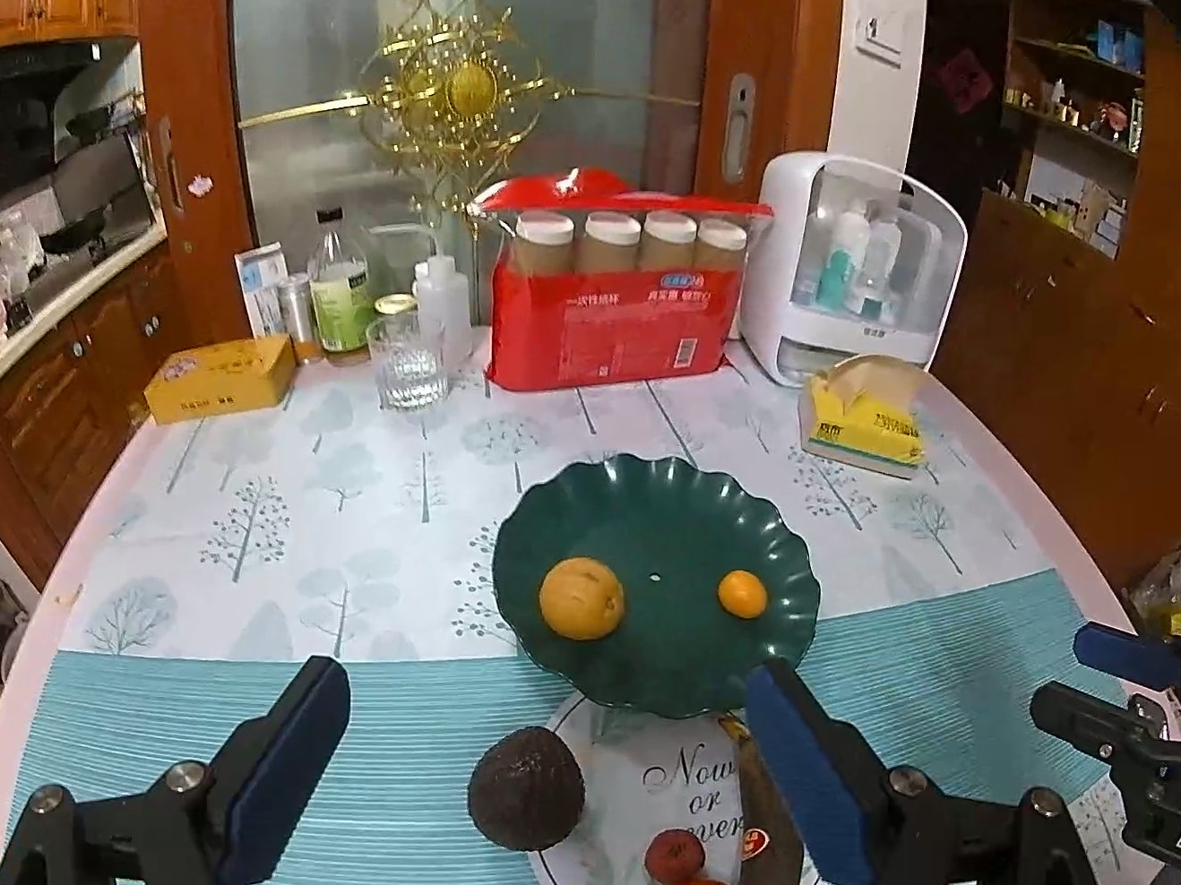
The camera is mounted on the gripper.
Cutting a taut straight cable from the camera to each object, which object, the larger yellow-orange fruit located at (582,597) or the red package, gets the longer cable?
(A) the red package
(B) the larger yellow-orange fruit
-> A
Which of the banana or the tissue pack would a ball rolled straight from the camera at constant speed hit first, if aimed at each in turn?
(A) the tissue pack
(B) the banana
-> B
Suppose the banana stays put and the larger yellow-orange fruit located at (582,597) is blown away from it. Would the larger yellow-orange fruit located at (582,597) drift to the right in the photo?
(A) yes
(B) no
-> B
Would light from a torch held at the tissue pack have to travel right or left across the picture to reach the red package?
(A) right
(B) left
-> B
Which way should the gripper drift, left or right, to steer clear of the yellow tin located at (222,381)?
(A) right
(B) left
-> A
